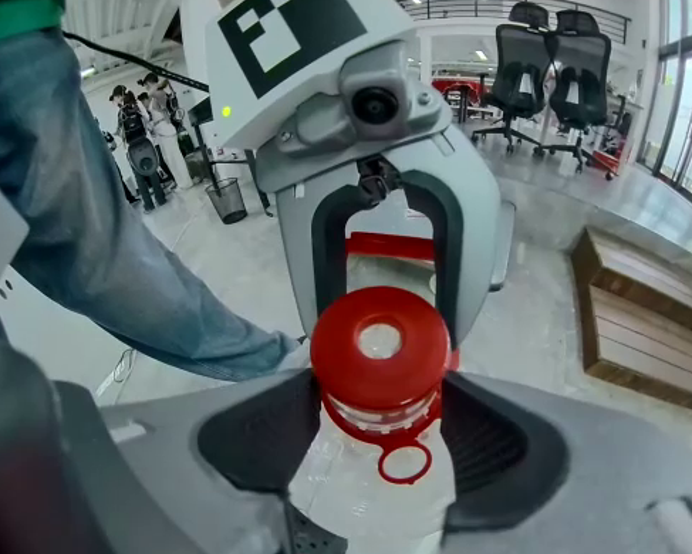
The spot at pixel (371, 387) lies at roughly 3.0in from the camera.
Of the spot at pixel (235, 185) and the spot at pixel (516, 280), the one farther from the camera is the spot at pixel (235, 185).
Relative to the camera, the spot at pixel (537, 304) is deeper than the spot at pixel (569, 358) by 7.0in.
